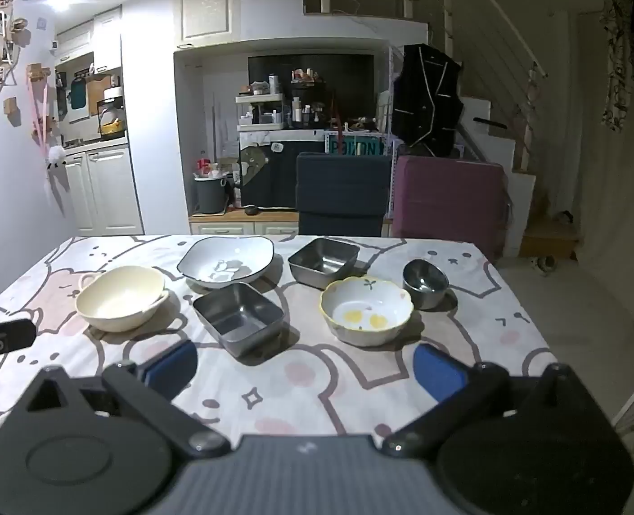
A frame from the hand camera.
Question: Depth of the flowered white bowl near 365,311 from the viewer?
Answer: About 48.8 centimetres.

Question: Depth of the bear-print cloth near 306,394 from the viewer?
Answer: About 34.1 centimetres.

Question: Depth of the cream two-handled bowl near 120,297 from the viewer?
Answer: About 50.5 centimetres.

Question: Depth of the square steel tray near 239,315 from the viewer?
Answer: About 48.1 centimetres.

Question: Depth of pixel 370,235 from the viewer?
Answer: About 141.8 centimetres.

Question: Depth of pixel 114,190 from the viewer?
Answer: About 226.3 centimetres.

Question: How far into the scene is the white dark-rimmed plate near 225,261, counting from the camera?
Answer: About 63.2 centimetres.

